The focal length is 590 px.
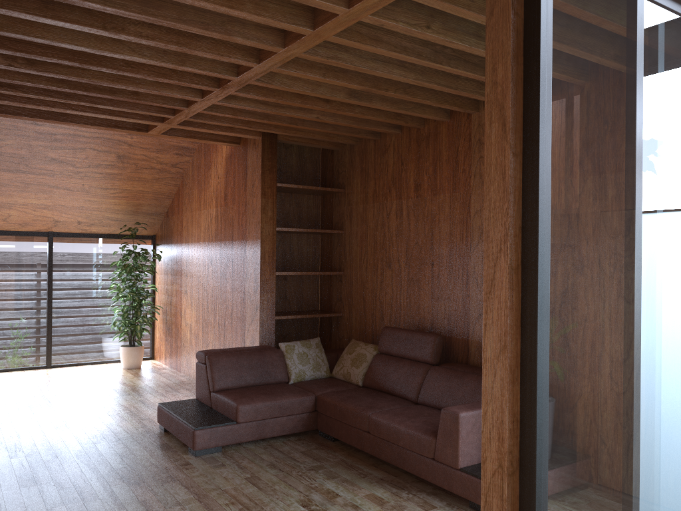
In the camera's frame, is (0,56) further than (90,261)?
No

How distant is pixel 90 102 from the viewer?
13.0ft

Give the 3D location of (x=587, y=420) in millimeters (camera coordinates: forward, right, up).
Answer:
(1596, 643, -436)

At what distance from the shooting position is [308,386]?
4.44 meters

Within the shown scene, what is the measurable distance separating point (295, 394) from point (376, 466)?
852 mm

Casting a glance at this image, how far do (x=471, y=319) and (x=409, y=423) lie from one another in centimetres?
96

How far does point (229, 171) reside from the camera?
18.0 ft

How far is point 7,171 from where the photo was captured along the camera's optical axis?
572 cm

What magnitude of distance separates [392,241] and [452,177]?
2.67ft

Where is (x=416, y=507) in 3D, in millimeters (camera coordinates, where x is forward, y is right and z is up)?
(3030, 342, -1276)

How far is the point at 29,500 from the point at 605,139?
3.20m

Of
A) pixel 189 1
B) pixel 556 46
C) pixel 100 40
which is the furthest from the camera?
pixel 100 40

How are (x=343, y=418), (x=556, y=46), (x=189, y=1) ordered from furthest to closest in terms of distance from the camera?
1. (x=343, y=418)
2. (x=189, y=1)
3. (x=556, y=46)

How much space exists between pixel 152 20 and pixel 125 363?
501cm

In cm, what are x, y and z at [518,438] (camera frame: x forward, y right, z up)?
(175, 50, -53)

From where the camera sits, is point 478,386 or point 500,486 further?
point 478,386

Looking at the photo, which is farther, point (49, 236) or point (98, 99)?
point (49, 236)

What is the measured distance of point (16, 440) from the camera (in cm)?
407

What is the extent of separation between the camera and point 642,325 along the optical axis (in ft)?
4.84

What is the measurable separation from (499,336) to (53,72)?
292cm

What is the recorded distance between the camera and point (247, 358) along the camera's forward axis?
4.49 meters

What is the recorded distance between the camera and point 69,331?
6867mm

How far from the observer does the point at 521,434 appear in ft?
5.72
